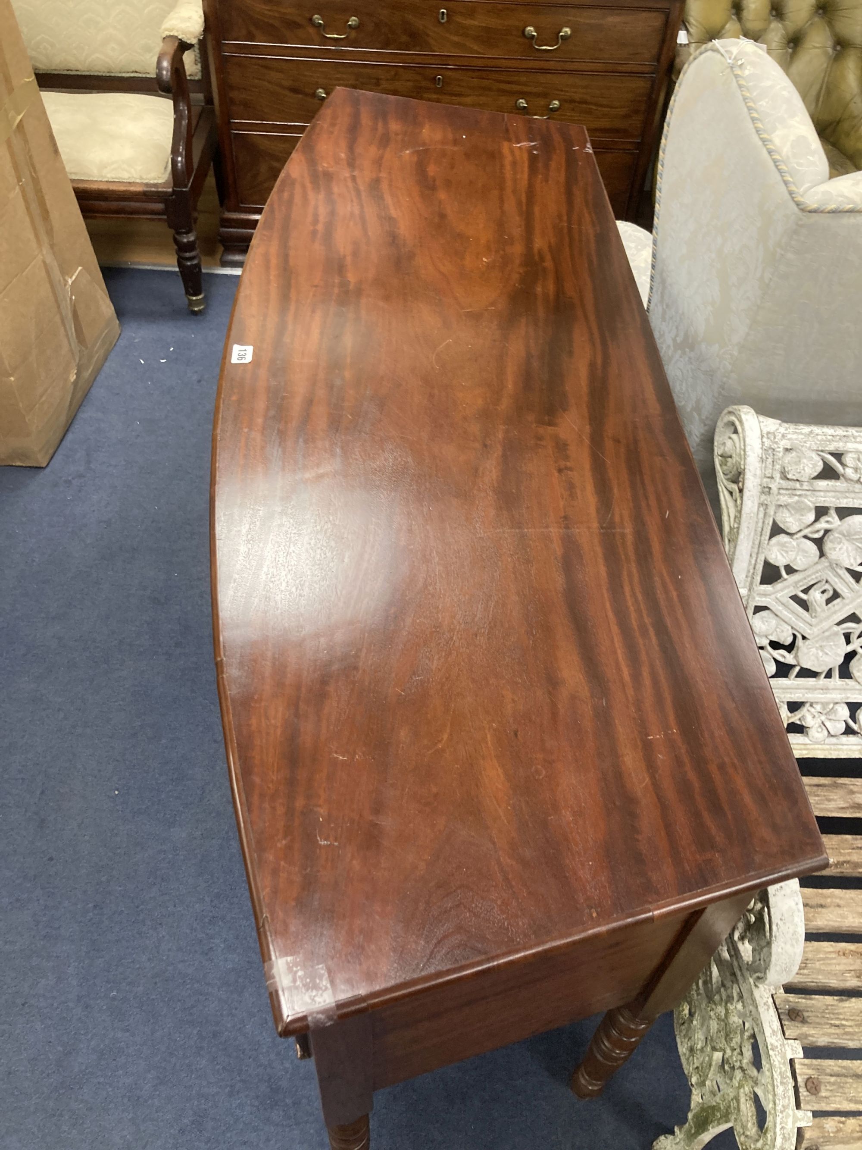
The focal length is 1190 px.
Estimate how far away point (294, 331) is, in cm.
180.3
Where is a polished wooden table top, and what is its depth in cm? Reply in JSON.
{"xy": [470, 573], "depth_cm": 158.8}
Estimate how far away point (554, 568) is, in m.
1.596
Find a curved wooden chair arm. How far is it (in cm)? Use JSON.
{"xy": [182, 105], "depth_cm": 267.0}
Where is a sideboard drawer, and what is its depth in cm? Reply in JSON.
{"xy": [438, 84], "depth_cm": 279.3}
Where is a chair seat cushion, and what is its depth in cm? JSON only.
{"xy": [113, 135], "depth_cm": 269.7}
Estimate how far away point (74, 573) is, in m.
2.399
